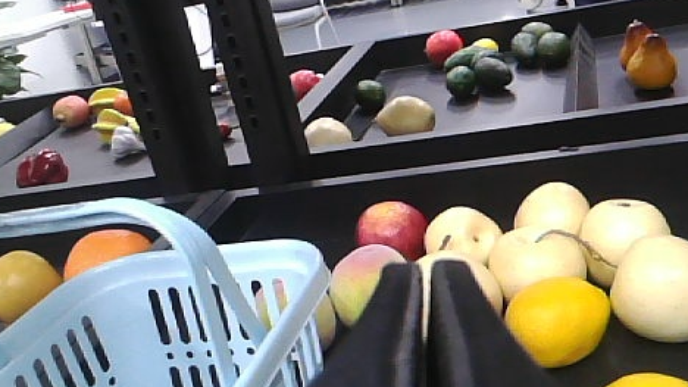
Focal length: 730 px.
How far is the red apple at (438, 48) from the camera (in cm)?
155.6
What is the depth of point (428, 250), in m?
0.699
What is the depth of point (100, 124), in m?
1.480
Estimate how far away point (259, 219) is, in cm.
87.3
